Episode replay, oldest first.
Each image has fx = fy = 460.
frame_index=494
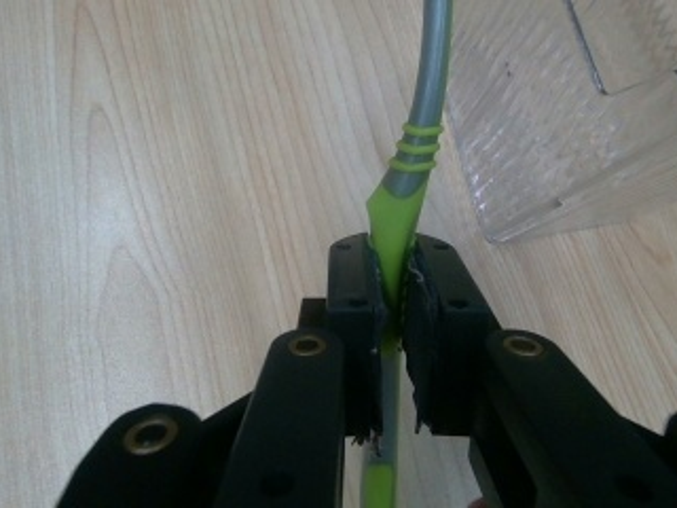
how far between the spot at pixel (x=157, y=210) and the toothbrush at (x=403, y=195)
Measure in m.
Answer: 0.120
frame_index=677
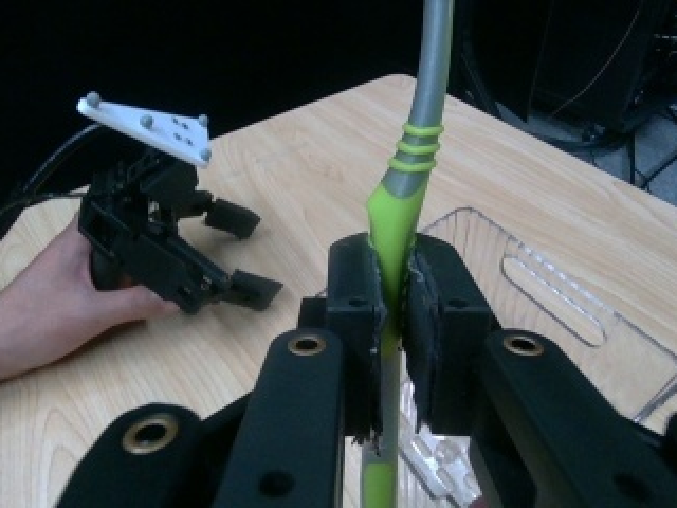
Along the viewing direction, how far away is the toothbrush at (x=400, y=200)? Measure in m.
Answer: 0.093
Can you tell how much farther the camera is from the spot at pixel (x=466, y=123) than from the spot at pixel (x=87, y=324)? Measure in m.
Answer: 0.213
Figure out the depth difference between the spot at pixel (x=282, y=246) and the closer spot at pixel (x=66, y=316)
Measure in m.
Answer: 0.102
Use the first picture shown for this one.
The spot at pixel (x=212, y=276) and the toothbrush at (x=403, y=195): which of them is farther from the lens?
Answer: spot at pixel (x=212, y=276)
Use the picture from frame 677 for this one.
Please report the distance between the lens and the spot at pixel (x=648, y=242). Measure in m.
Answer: 0.350
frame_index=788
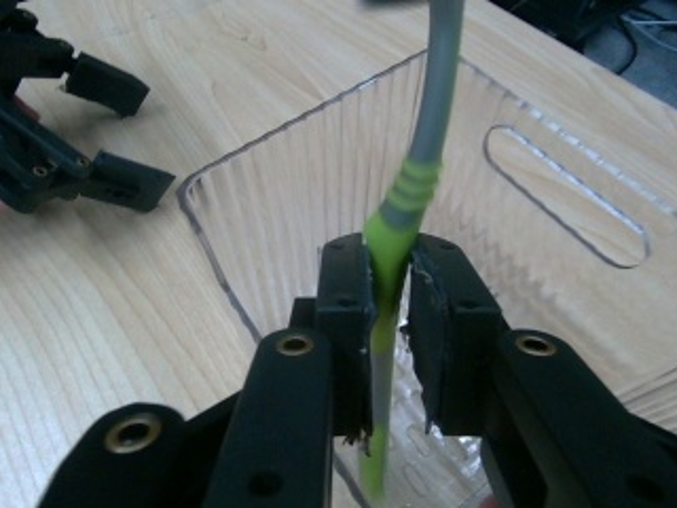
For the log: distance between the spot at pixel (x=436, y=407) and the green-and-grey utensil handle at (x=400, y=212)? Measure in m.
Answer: 0.038
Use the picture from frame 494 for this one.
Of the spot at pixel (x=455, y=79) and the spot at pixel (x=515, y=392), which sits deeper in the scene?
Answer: spot at pixel (x=455, y=79)
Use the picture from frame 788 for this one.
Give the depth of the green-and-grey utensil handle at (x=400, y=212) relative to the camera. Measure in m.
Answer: 0.094
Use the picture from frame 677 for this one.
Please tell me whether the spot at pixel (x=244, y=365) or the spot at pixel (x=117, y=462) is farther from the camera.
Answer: spot at pixel (x=244, y=365)
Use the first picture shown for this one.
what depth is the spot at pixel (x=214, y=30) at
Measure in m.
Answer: 0.201
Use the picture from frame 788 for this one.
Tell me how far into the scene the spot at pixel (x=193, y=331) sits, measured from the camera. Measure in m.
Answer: 0.207
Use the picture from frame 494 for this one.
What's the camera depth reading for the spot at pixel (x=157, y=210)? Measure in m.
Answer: 0.178
